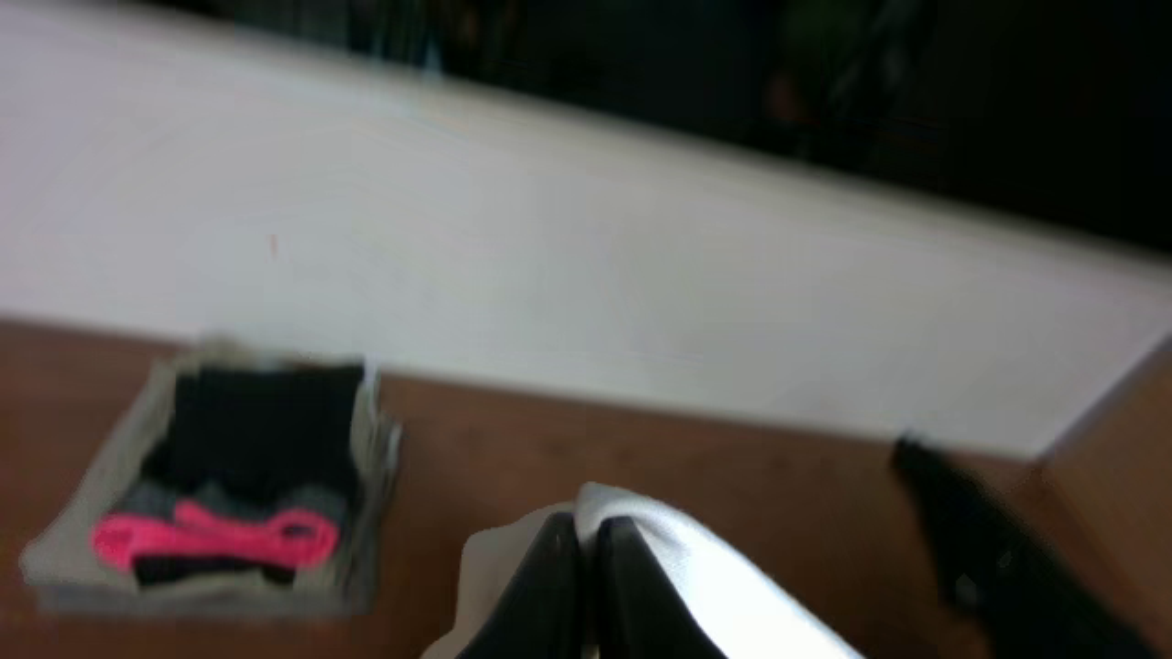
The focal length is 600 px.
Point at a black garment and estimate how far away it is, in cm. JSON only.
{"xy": [259, 431], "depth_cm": 58.7}
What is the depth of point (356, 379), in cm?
65.7
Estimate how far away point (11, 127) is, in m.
0.585
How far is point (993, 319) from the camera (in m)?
0.854
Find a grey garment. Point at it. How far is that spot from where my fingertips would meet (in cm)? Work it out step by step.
Where the fingertips would meet: at (586, 540), depth: about 9.5 cm
Grey garment: at (152, 500), depth: about 49.9 cm
Forward = object depth - fingertip depth = 49.9 - 9.5 = 40.4 cm
Right of the fingertips: about -37.2 cm
Down from the fingertips: about 11.1 cm
Distance = sqrt(forward^2 + right^2 + down^2) = sqrt(40.4^2 + (-37.2)^2 + 11.1^2) = 56.0 cm
